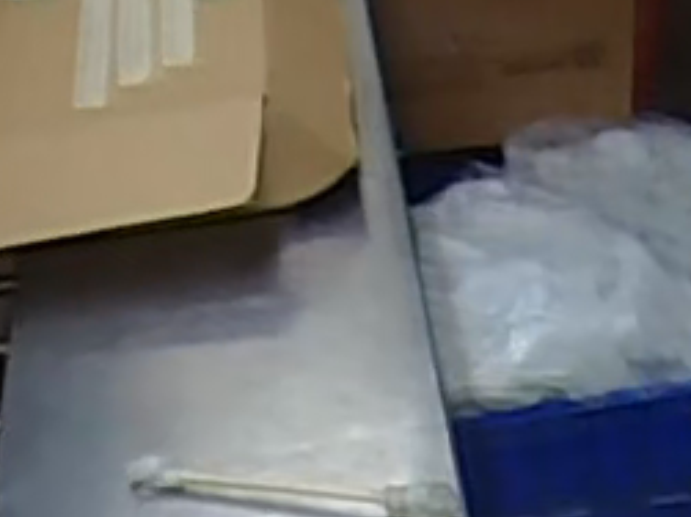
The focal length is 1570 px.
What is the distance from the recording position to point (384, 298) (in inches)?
35.51

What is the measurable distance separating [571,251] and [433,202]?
147mm

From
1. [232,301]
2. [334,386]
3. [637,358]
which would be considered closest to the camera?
[334,386]

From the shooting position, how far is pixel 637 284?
5.003ft

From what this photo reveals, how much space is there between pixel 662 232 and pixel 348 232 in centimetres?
70.7

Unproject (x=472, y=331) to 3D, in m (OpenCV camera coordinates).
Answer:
(0.119, 0.068, 1.461)

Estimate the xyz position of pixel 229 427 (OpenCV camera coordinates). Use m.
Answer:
(-0.061, 0.089, 0.824)

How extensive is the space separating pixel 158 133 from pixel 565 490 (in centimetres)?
75.9

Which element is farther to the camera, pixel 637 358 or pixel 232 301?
pixel 637 358

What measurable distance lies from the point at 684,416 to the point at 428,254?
0.995 feet

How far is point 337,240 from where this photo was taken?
95.7 cm

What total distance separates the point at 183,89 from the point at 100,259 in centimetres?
11.5

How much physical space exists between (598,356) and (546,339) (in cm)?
5.9

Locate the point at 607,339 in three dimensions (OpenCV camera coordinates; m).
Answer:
(0.252, 0.078, 1.499)

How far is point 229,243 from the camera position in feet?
3.13

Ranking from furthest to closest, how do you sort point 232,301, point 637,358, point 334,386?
point 637,358 → point 232,301 → point 334,386

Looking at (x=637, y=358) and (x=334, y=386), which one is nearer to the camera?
(x=334, y=386)

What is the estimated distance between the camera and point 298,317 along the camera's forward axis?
35.63 inches

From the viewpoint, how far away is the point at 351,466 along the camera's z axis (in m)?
0.80

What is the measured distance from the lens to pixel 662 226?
1.60 metres

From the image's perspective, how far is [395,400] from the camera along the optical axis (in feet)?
2.73

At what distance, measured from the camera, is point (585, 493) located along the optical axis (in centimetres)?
154.6

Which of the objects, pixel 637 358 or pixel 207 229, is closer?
pixel 207 229
